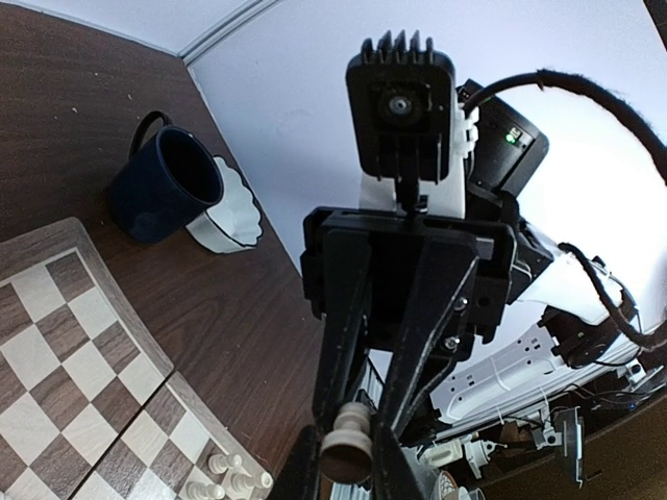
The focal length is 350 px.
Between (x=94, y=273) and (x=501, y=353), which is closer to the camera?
(x=94, y=273)

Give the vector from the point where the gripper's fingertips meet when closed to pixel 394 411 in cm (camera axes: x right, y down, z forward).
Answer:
(1.4, -0.9, 0.1)

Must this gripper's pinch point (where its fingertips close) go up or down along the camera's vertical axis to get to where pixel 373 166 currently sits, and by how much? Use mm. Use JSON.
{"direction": "up", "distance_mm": 90}

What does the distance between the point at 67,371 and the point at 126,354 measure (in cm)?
5.2

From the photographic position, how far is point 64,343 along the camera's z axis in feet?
0.552

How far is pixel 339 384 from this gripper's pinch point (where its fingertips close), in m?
0.019

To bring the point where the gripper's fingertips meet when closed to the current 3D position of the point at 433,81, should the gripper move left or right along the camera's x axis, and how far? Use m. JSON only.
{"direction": "right", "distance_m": 0.028}

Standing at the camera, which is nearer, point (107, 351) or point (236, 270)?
point (107, 351)

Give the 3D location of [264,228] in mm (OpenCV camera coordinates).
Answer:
(-133, -52, 581)

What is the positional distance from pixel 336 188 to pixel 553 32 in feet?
1.729

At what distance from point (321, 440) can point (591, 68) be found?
29.53 inches

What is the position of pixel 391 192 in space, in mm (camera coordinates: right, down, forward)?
(24, -34, 174)

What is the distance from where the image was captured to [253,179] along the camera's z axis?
25.20 inches

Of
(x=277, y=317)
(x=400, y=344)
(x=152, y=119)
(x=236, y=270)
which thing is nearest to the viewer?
(x=400, y=344)

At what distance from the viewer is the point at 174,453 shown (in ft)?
0.671

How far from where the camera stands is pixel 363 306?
0.431ft

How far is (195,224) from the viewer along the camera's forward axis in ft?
1.216

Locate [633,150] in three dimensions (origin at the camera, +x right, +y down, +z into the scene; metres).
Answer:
(0.551, -0.208, 0.490)

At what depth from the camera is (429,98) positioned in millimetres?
107

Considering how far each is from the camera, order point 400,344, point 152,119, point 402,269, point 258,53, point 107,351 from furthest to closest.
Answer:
point 258,53
point 152,119
point 107,351
point 402,269
point 400,344

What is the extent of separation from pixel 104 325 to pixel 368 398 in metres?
0.516

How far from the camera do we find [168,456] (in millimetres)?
198

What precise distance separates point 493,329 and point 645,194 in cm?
64.1

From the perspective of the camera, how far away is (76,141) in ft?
0.857

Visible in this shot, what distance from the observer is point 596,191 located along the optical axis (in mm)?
525

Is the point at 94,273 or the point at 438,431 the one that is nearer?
the point at 94,273
